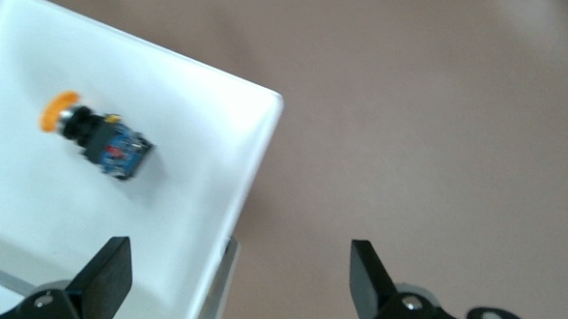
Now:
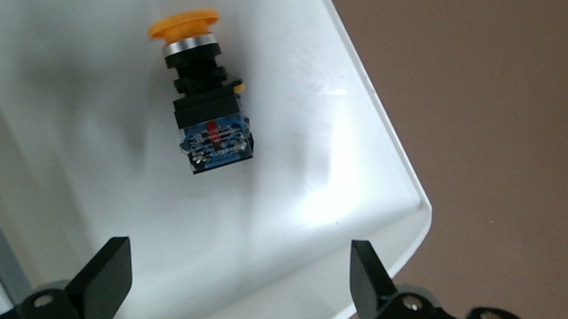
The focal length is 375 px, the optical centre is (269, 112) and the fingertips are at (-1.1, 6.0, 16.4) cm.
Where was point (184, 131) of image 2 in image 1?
[98, 164]
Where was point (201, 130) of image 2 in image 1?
[106, 156]
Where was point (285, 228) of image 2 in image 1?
[212, 174]
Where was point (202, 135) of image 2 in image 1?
[109, 158]
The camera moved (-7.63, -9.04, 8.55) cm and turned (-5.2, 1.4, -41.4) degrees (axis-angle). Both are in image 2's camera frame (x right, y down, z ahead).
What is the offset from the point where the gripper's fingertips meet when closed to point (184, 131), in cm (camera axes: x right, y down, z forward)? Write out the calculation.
In image 1: (98, 164)
Lens distortion: small
Without the rotation = (98, 164) rotated by (5.2, -1.4, 41.4) degrees = (107, 2)
Shift in y = 2 - 131 = -129 px
Pixels from centre = 2 - 112 = -110 px
Depth = (focal length * move down - pixels from centre * move ahead) / shift = (375 * (-9.04) - (-110) * 8.55) / (-129) = (-3390 - (-940.5)) / (-129) = -2449.5 / (-129) = 19.0 cm
Right of the camera = (x - centre x) * depth / focal length = (184 - 269) * 19.0 / 375 = -4.3 cm
Down from the camera = (y - centre y) * depth / focal length = (131 - 112) * 19.0 / 375 = 1.0 cm
Offset = (right, down, depth) - fingertips = (-4.3, 1.0, 19.0) - (-1.1, 6.0, 16.4) = (-3.2, -5.0, 2.6) cm
Between the fingers? no
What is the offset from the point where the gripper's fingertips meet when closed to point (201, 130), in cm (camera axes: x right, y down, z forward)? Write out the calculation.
In image 1: (106, 156)
Lens distortion: small
Without the rotation = (106, 156) rotated by (5.2, -1.4, 41.4) degrees = (118, 1)
Shift in y = 1 - 130 = -129 px
Pixels from centre = 1 - 112 = -111 px
Depth = (focal length * move down - pixels from centre * move ahead) / shift = (375 * (-9.04) - (-111) * 8.55) / (-129) = (-3390 - (-949.05)) / (-129) = -2440.95 / (-129) = 18.9 cm
Right of the camera = (x - centre x) * depth / focal length = (201 - 269) * 18.9 / 375 = -3.4 cm
Down from the camera = (y - centre y) * depth / focal length = (130 - 112) * 18.9 / 375 = 0.9 cm
Offset = (right, down, depth) - fingertips = (-3.4, 0.9, 18.9) - (-1.1, 6.0, 16.4) = (-2.3, -5.1, 2.5) cm
Between the fingers? no
